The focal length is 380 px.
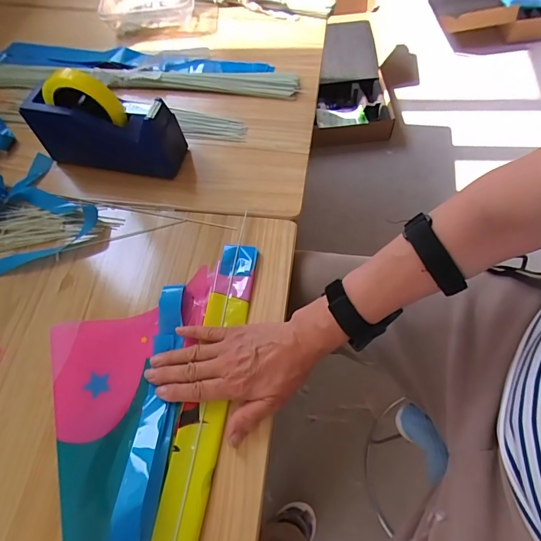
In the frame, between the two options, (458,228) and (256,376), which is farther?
(256,376)

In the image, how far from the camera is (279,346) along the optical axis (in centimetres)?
39.9

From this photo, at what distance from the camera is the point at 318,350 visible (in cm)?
38.1

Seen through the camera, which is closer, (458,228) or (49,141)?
(458,228)

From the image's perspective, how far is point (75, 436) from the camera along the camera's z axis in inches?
15.18

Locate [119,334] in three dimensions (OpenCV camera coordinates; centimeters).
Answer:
(-17.8, 7.5, 44.9)

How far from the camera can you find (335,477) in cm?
81.9

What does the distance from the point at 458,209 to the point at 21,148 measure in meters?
0.645

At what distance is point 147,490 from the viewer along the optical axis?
13.99 inches

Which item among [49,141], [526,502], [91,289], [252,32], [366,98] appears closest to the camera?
[526,502]

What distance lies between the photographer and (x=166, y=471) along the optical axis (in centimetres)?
38.2

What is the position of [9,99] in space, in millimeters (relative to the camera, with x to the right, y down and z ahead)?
(-453, -296, 663)

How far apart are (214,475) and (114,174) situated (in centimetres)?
43.8

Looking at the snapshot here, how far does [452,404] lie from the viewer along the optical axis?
0.395 meters

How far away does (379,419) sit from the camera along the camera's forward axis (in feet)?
2.812

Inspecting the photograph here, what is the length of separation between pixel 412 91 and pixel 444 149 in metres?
0.265

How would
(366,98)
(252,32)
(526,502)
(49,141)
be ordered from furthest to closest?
(366,98)
(252,32)
(49,141)
(526,502)

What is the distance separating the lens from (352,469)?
82.2cm

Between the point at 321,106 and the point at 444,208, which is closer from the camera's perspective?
the point at 444,208

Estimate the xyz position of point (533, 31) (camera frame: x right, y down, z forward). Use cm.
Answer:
(92.4, -83.9, 133.9)

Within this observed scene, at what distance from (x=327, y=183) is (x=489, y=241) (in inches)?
34.90

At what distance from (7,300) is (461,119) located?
4.433 feet

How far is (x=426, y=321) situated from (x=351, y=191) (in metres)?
0.785
